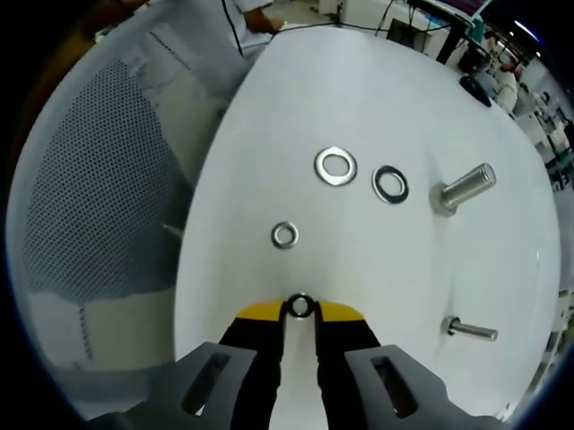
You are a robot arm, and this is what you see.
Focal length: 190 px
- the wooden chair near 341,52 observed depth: no wooden chair in view
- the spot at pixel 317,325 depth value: 8 centimetres
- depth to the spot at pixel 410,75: 20 centimetres
